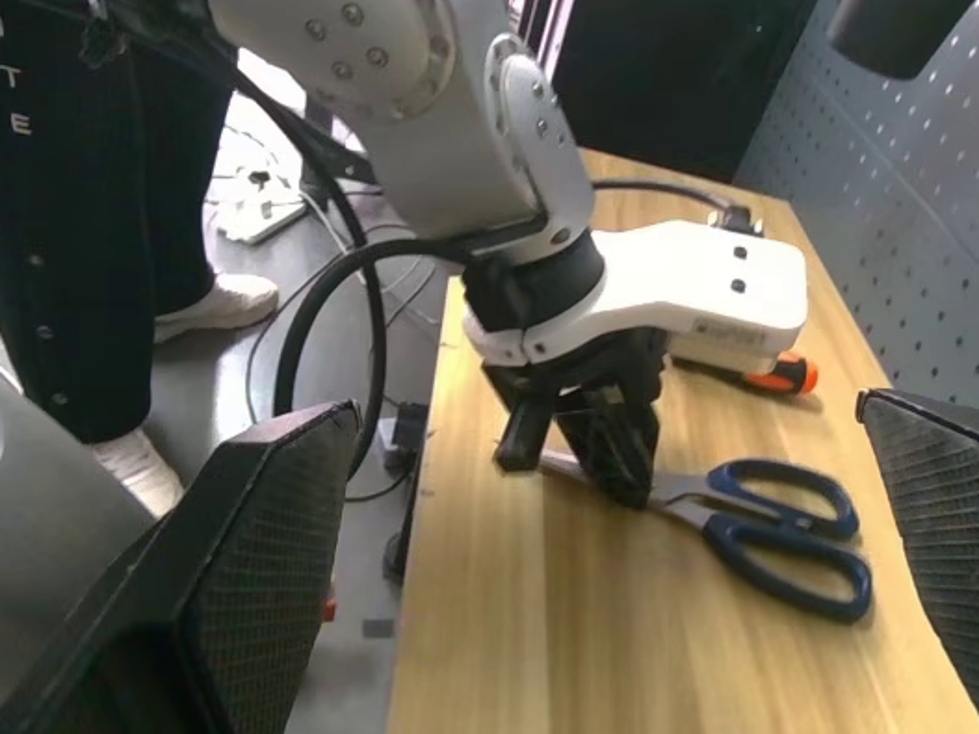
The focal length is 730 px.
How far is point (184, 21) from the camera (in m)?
0.20
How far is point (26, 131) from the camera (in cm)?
66.9
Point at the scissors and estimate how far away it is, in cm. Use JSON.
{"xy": [708, 498], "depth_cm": 33.3}
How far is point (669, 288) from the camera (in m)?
0.24
